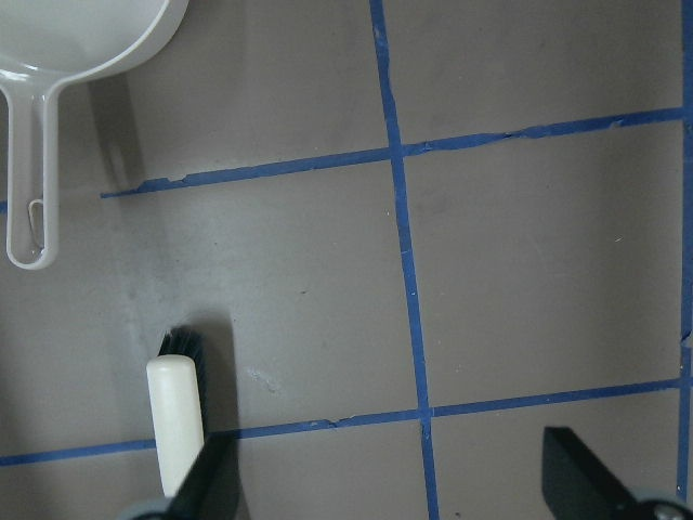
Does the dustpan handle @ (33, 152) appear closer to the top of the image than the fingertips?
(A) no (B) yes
B
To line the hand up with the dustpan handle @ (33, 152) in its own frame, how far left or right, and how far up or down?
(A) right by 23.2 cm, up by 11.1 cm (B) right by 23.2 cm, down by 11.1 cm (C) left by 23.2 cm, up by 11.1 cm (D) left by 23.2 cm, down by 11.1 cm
C
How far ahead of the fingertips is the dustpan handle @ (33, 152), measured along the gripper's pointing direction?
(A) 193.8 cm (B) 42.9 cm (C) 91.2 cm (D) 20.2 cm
D
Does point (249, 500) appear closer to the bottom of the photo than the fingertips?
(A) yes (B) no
A
